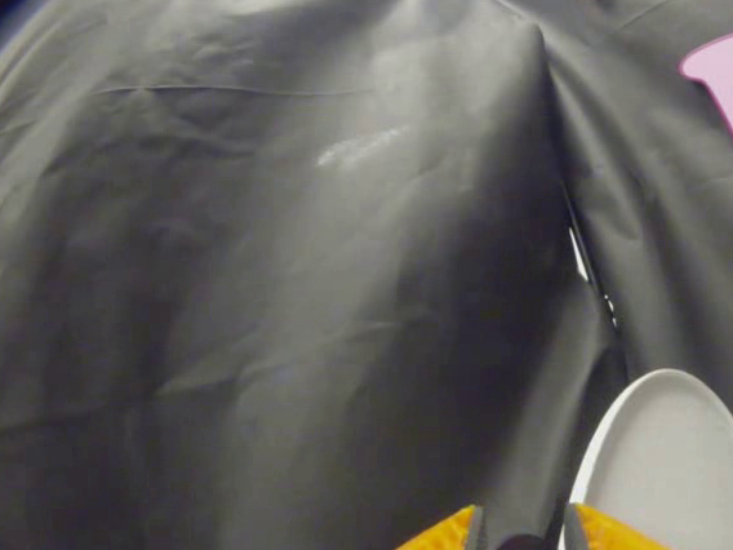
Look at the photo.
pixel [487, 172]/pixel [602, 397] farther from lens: pixel [487, 172]
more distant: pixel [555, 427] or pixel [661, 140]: pixel [661, 140]
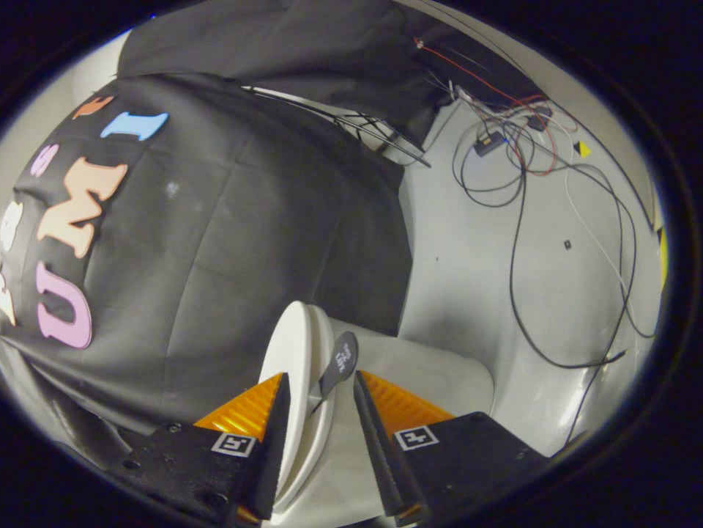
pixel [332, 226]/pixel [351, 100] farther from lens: pixel [351, 100]
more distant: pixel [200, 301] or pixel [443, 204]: pixel [443, 204]
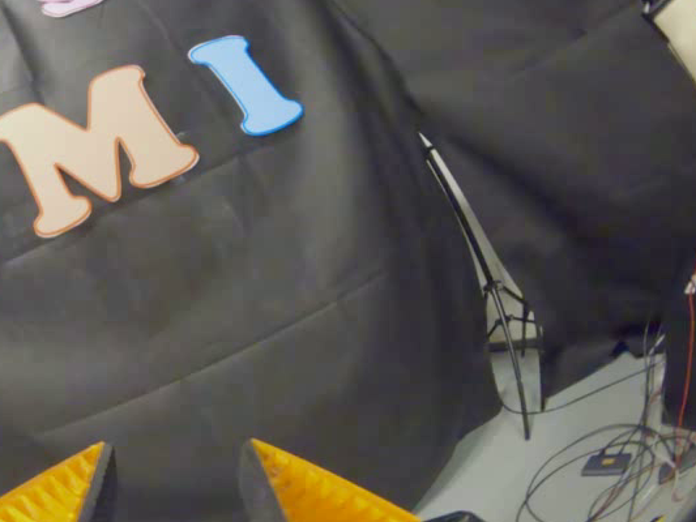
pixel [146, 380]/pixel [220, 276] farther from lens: pixel [220, 276]
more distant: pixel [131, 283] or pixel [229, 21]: pixel [229, 21]
